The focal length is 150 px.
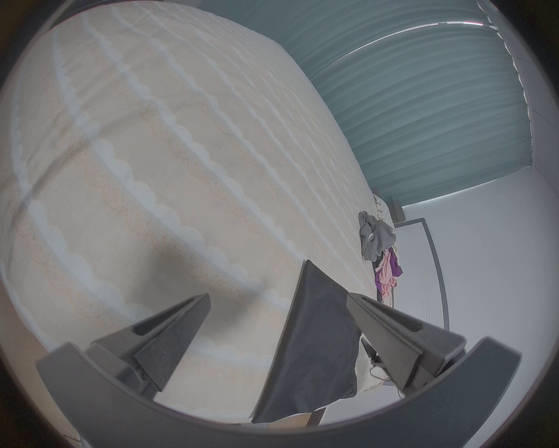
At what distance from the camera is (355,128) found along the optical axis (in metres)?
1.185

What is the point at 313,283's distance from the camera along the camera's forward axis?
0.224 meters

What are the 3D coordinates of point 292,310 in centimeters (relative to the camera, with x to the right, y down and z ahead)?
(1.8, 11.6, 18.7)

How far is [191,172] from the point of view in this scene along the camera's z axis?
13.4 cm

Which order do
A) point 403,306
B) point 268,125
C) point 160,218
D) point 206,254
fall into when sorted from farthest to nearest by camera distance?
1. point 403,306
2. point 268,125
3. point 206,254
4. point 160,218

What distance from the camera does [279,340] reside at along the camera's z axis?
0.163 metres

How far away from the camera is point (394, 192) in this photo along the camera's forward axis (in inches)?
58.05

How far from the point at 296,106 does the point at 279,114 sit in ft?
0.534

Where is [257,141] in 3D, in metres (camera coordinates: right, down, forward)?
(-0.034, -0.130, 0.220)

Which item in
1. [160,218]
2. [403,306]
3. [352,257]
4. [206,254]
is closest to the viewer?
[160,218]

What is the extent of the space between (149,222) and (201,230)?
0.151ft

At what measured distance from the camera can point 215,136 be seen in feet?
0.533

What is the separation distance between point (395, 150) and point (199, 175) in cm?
172.6

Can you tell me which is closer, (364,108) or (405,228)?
(364,108)

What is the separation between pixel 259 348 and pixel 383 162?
5.829 feet

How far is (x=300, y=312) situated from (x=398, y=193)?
1921 millimetres

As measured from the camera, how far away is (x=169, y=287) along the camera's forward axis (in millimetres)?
99

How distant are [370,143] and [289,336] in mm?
1664

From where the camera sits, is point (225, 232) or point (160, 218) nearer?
point (160, 218)

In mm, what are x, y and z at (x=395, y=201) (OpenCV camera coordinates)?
(1390, -267, 1521)

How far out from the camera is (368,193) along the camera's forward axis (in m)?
1.023

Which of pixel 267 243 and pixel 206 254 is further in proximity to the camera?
pixel 267 243

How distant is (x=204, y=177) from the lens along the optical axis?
5.65 inches
